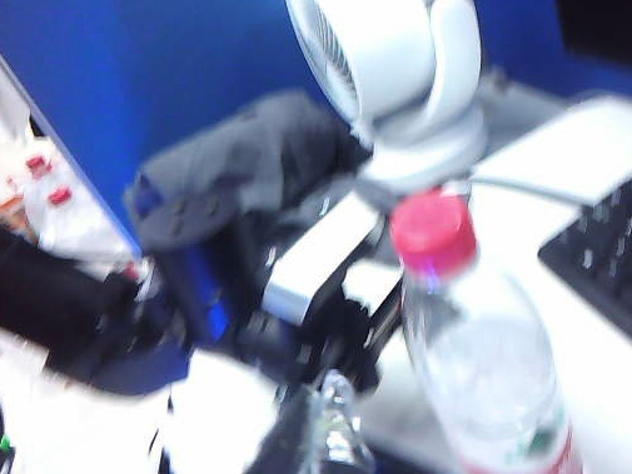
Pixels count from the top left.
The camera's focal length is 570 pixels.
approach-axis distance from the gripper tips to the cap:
4 inches
